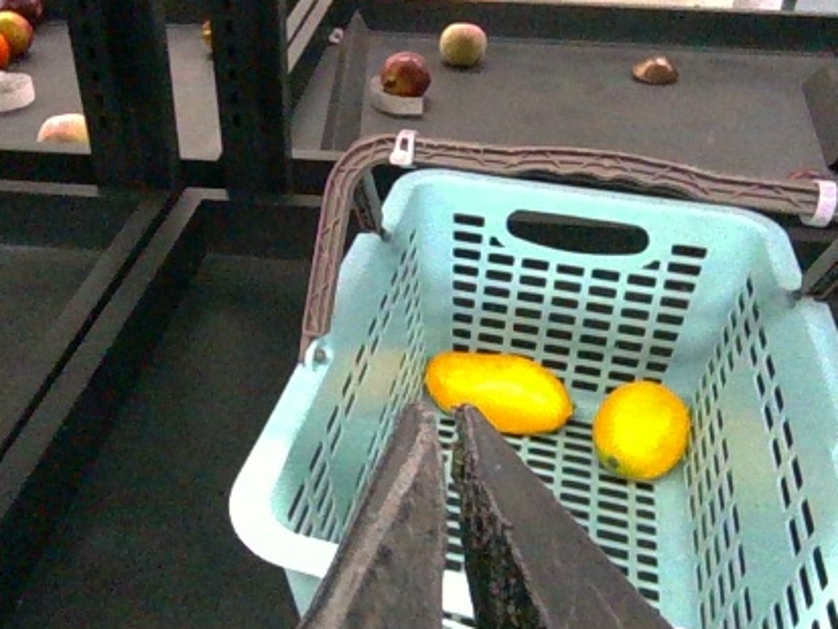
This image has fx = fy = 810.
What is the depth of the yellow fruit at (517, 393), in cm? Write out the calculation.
Real size: about 11.3 cm
Endpoints: (428, 389), (570, 396)
Size in the image = sqrt((570 - 428)^2 + (396 - 389)^2) = 142 px
Depth = focal length * real size / size in the image = 810 * 11.3 / 142 = 64.5 cm
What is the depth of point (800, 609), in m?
0.378
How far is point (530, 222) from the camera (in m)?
0.638
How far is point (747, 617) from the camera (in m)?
0.430
